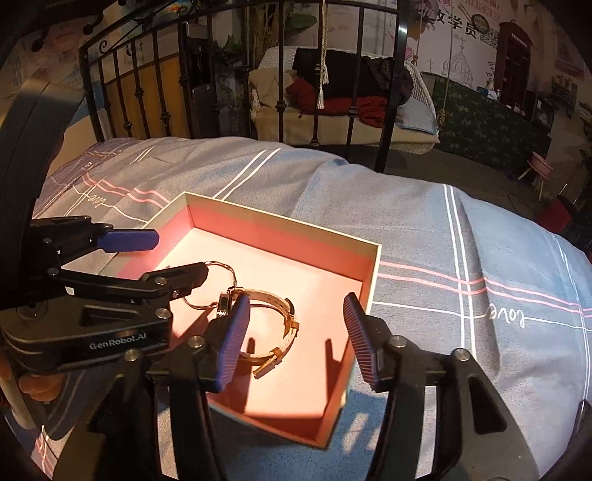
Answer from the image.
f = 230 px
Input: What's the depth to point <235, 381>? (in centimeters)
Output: 13.7 centimeters
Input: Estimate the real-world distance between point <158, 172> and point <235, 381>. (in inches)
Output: 13.4 inches
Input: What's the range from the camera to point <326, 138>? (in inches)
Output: 42.9 inches
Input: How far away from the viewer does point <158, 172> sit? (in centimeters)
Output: 32.4 centimeters
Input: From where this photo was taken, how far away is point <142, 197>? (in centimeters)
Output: 27.1 centimeters
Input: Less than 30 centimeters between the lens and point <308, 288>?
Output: Yes
